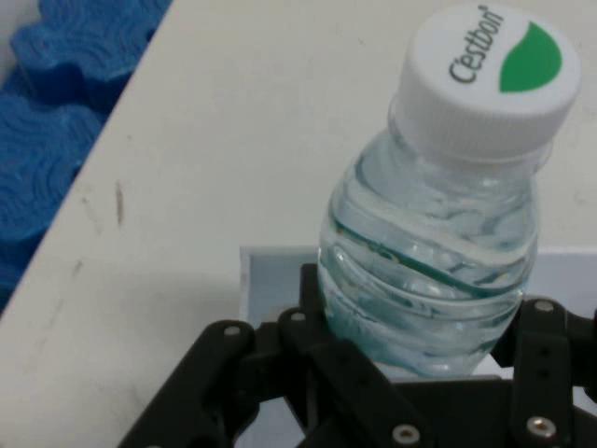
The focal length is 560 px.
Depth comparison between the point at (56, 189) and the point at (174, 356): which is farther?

The point at (56, 189).

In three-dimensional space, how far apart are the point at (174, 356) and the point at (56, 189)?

159 millimetres.

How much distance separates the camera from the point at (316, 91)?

405 millimetres.

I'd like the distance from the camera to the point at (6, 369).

284 millimetres.

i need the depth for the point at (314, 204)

348 millimetres.

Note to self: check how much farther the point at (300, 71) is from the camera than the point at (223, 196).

67 millimetres.

